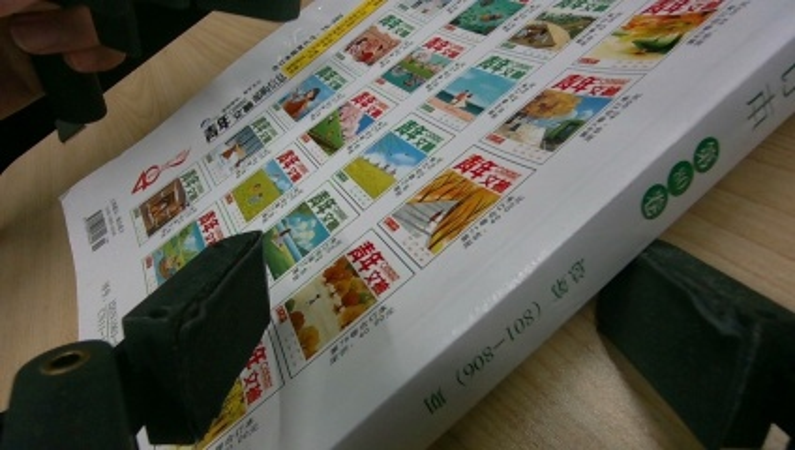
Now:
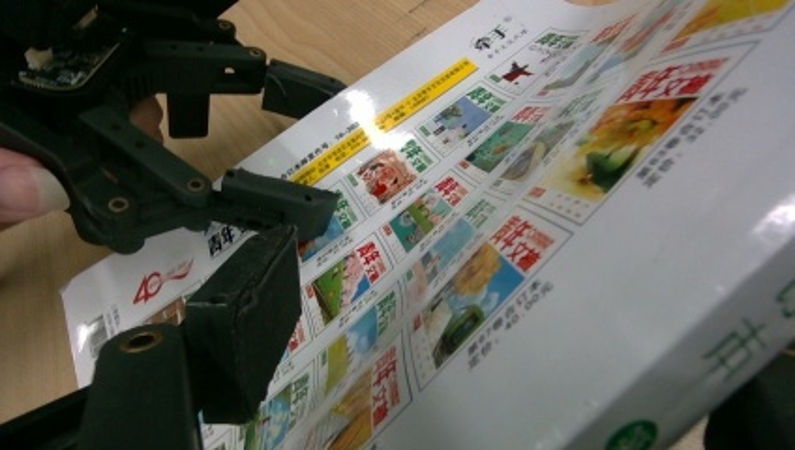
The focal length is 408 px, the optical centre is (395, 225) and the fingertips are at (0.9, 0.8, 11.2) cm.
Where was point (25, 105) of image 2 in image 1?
out of view
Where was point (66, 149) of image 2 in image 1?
out of view
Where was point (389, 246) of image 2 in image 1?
[385, 91]
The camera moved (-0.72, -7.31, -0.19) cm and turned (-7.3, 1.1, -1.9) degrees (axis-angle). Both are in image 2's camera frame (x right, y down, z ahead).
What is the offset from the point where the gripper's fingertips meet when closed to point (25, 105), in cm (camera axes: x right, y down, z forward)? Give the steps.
Match in image 1: out of view, so can't triangulate
Depth ≈ 12.9 cm
Right of the camera = (x − centre x) × depth / focal length = (25 − 395) × 12.9 / 408 = -11.7 cm
Down from the camera = (y − centre y) × depth / focal length = (105 − 225) × 12.9 / 408 = -3.8 cm
From the fingertips = (right, down, depth) − fingertips = (-11.7, -3.8, 12.9) − (0.9, 0.8, 11.2) = (-12.6, -4.6, 1.7) cm
Between the fingers? no
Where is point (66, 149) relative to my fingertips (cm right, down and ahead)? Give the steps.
Match in image 1: out of view, so can't triangulate
Depth ≈ 12.3 cm
Right of the camera = (x − centre x) × depth / focal length = (66 − 395) × 12.3 / 408 = -9.9 cm
Down from the camera = (y − centre y) × depth / focal length = (149 − 225) × 12.3 / 408 = -2.3 cm
From the fingertips = (right, down, depth) − fingertips = (-9.9, -2.3, 12.3) − (0.9, 0.8, 11.2) = (-10.8, -3.1, 1.1) cm
Between the fingers? no
